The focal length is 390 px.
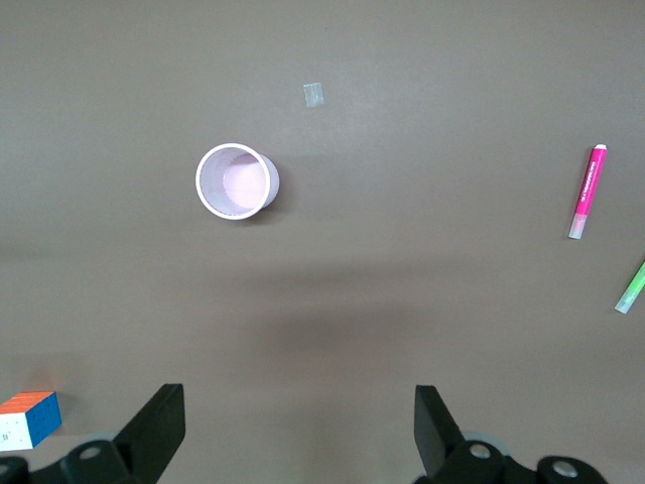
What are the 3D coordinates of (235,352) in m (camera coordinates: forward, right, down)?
(0.604, -0.140, 0.164)

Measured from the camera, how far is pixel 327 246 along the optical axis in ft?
1.859

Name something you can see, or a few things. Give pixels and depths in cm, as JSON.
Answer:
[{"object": "colour cube", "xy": [29, 419], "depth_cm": 56.9}]

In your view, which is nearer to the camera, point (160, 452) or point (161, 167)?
point (160, 452)

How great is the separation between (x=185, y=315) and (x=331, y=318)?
22.1 centimetres

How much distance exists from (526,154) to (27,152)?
701 mm

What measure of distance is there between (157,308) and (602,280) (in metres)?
0.661

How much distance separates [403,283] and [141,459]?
1.600ft

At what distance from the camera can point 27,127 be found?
54.5 cm

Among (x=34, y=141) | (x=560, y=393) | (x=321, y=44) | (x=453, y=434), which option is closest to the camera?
(x=453, y=434)

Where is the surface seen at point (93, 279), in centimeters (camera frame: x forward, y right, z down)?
(58.8, -35.2, 5.1)

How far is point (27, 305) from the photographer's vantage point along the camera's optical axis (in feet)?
1.967

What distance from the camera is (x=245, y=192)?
0.546 m

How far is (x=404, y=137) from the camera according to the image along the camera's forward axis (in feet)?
1.747

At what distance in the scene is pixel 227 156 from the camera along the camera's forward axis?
50.0 centimetres

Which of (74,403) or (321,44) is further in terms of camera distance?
(74,403)

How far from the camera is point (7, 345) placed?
0.614 meters

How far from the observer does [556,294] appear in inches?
22.43
